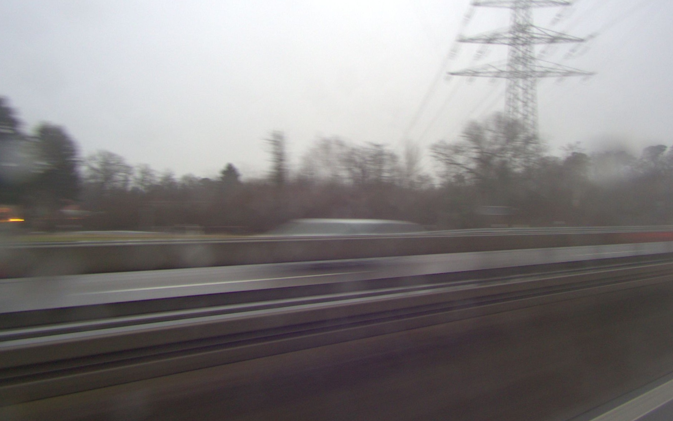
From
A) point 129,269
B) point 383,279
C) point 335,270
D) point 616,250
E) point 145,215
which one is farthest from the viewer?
point 145,215

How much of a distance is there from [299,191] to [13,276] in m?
46.6

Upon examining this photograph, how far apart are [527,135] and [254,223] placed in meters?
38.9

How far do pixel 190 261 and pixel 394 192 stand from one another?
46.0m

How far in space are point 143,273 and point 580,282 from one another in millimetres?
5257

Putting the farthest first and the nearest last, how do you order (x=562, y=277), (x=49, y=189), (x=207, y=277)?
(x=49, y=189) → (x=562, y=277) → (x=207, y=277)

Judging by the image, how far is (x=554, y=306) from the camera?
20.4 ft

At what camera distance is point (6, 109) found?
58.1 meters

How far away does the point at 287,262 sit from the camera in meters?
3.03

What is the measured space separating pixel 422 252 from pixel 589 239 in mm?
3314

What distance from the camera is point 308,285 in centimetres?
383

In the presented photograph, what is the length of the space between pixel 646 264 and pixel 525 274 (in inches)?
111

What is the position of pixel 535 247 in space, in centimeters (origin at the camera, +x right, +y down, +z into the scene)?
(252, 45, 470)

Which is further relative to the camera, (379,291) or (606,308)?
(606,308)

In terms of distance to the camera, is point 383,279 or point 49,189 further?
point 49,189

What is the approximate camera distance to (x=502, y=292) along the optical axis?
4196 mm

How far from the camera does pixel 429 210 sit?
45786 millimetres

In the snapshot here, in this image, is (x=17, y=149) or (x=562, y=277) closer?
(x=562, y=277)

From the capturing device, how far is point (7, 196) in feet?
181

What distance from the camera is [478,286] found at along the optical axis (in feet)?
12.9

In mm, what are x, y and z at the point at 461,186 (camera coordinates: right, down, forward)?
(16066, -3016, 48014)

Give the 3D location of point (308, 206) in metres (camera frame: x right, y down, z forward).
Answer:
(-3.49, -0.49, 45.92)

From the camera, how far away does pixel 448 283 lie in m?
4.16
